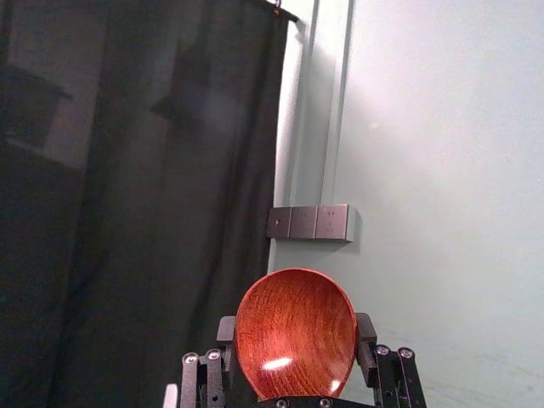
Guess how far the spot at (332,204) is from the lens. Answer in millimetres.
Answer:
Roughly 884 mm.
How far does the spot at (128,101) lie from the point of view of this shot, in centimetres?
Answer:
Roughly 82.4 cm.
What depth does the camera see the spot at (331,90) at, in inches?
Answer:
Roughly 38.6 in.
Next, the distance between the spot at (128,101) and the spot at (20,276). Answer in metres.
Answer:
Roughly 0.457 m.
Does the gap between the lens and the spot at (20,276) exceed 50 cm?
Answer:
Yes.
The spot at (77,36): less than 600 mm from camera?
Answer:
No.
